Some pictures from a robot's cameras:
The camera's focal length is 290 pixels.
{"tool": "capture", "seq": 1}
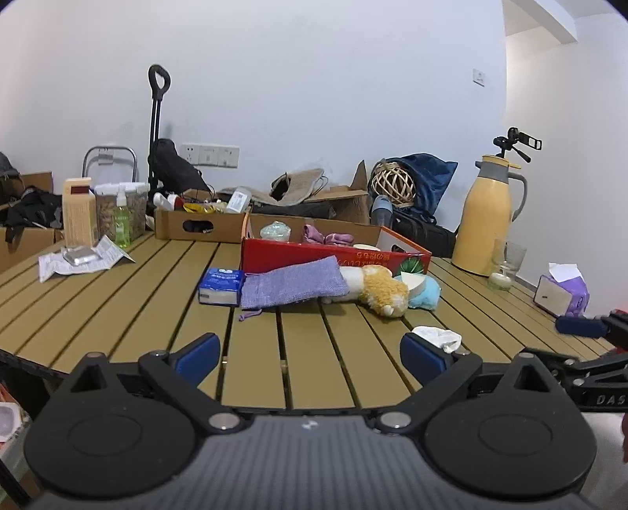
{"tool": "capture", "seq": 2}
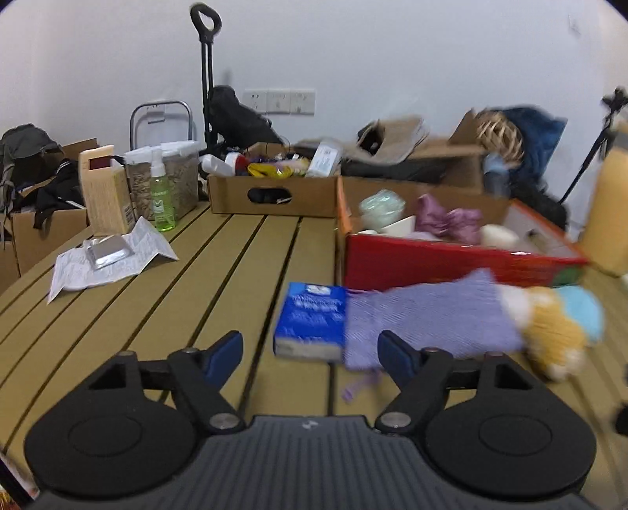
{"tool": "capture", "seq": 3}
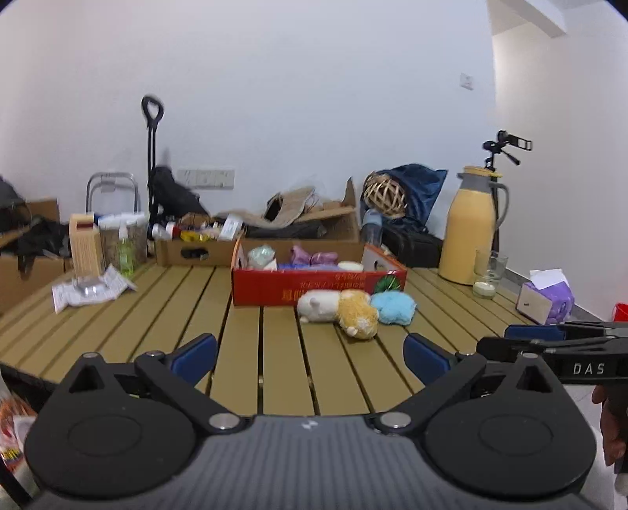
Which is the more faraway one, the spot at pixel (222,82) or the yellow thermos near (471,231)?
The spot at pixel (222,82)
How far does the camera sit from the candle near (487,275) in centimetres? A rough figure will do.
60 cm
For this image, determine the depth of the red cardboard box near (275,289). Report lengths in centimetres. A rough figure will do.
49 cm
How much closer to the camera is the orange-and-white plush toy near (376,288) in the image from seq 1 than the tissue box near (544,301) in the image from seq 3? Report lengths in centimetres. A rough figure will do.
6 cm
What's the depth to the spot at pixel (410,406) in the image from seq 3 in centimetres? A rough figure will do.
6 cm
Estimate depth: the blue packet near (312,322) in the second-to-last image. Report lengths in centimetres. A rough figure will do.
22 cm
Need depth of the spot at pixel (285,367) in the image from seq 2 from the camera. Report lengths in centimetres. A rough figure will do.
21 cm
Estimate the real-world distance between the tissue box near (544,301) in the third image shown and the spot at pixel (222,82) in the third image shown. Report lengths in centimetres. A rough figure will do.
135 cm
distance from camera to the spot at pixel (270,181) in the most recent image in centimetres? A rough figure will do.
122 cm
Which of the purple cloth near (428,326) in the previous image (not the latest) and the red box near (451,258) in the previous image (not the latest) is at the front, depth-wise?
The purple cloth
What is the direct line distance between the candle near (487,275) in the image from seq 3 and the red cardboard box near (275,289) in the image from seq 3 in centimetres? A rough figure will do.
49 cm
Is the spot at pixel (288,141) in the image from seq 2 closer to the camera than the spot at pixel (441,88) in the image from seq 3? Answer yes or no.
Yes
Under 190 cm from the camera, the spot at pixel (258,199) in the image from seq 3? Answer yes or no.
Yes
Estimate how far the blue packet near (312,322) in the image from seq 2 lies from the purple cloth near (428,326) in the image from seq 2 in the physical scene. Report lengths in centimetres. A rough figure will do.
9 cm
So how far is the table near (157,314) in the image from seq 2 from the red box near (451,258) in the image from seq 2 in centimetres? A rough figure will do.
28 cm
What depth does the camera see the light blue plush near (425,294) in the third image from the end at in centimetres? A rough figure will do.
42 cm
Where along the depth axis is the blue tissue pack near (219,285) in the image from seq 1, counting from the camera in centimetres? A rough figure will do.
36 cm
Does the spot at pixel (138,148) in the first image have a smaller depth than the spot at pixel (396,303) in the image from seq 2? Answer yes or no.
No
